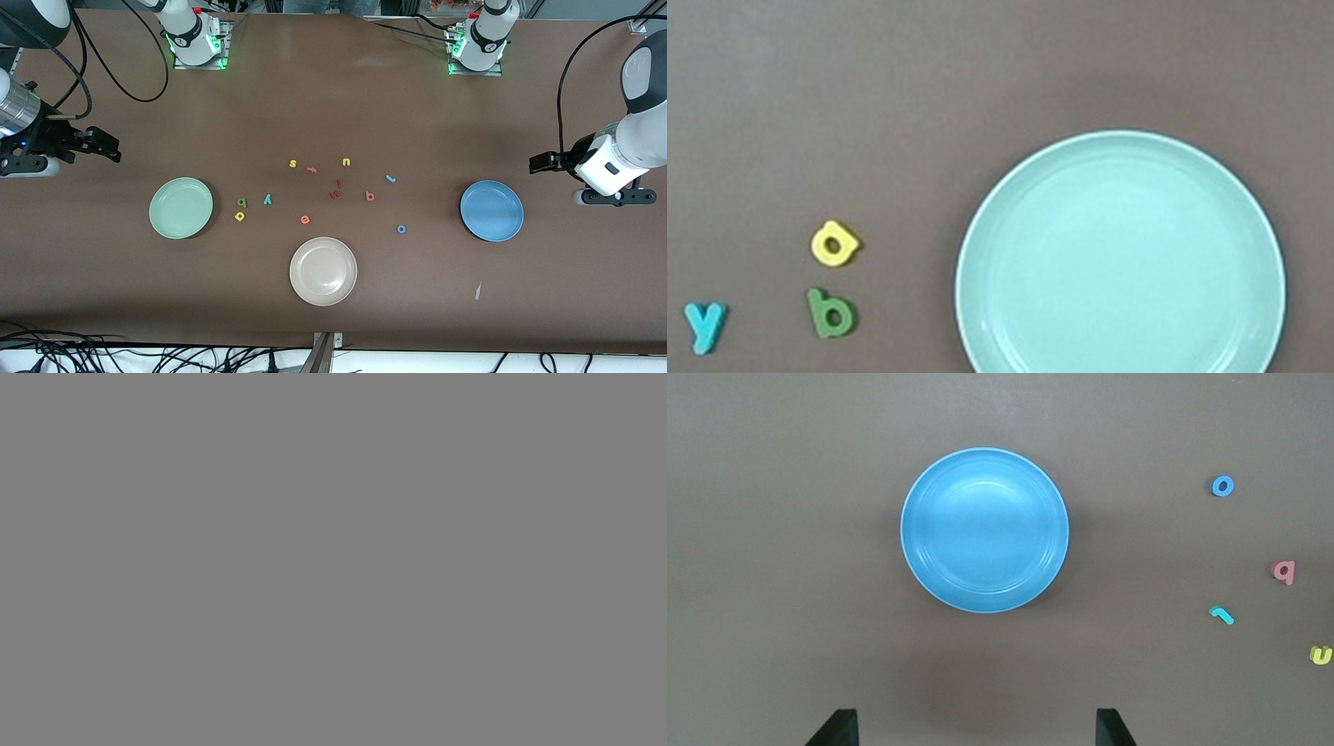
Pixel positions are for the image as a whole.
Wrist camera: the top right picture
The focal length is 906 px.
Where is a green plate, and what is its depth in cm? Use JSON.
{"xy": [1120, 294], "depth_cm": 56.6}
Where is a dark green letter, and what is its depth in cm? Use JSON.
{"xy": [836, 315], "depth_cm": 57.9}
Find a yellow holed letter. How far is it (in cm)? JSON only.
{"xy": [836, 248], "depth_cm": 57.4}
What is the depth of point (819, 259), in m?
0.574
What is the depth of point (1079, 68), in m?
0.555
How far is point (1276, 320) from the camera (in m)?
0.550
